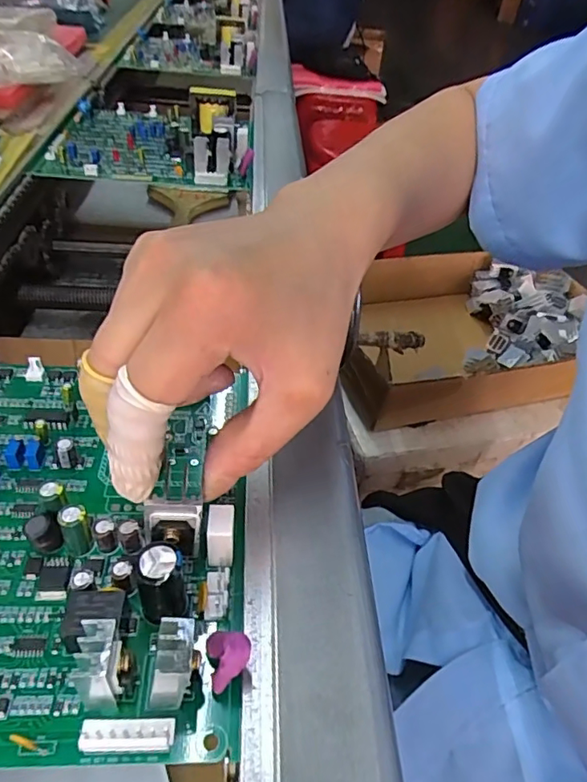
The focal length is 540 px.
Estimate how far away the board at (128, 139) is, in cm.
50.8
